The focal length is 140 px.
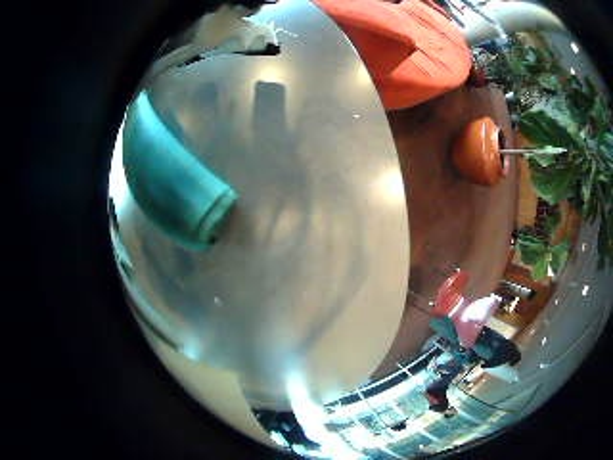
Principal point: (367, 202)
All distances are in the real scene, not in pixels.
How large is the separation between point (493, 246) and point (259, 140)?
389.4 cm

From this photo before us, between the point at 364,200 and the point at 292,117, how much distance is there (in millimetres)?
68

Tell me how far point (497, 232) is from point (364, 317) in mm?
3833

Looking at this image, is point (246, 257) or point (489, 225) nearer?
point (246, 257)

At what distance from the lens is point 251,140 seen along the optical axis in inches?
2.37

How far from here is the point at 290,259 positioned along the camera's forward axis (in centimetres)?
7.7

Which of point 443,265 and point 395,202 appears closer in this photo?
point 395,202

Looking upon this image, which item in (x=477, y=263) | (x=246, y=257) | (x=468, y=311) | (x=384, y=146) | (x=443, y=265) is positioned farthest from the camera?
(x=477, y=263)

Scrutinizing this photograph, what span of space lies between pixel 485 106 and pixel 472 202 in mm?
1919

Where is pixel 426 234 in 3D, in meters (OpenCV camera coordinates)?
(0.546, 0.302, 1.278)

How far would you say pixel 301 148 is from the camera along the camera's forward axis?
0.07m

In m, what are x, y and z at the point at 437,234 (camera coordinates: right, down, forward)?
(0.712, 0.328, 1.365)

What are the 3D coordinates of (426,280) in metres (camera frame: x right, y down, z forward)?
(0.636, 0.855, 1.389)

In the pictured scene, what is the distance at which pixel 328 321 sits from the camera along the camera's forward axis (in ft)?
0.30

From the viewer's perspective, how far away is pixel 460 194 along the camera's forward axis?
1.50 meters

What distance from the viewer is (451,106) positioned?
51.08 inches

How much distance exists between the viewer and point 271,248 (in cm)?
7.2

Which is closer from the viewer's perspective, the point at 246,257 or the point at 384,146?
the point at 246,257

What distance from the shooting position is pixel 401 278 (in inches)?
4.84

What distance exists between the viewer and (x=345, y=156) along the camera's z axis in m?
0.09

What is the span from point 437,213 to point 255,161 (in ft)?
4.81

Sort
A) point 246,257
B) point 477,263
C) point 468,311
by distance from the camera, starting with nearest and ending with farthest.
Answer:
1. point 246,257
2. point 468,311
3. point 477,263

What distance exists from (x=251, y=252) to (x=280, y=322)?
0.06 m
